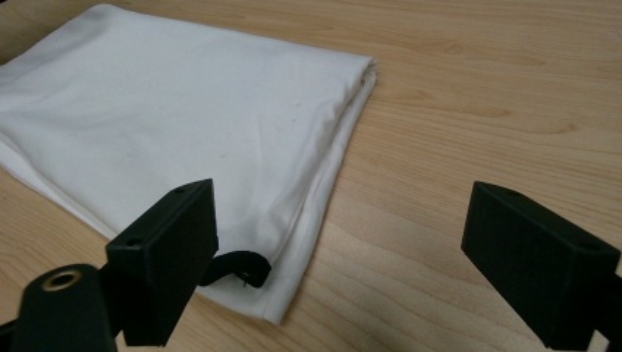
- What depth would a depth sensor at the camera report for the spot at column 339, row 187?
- 0.173 m
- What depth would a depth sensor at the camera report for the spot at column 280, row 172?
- 0.177 m
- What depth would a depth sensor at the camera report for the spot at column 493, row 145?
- 0.175 m
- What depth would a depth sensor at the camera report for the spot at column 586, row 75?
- 0.199 m
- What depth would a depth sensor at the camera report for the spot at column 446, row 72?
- 0.220 m
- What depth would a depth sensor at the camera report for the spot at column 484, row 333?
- 0.120 m
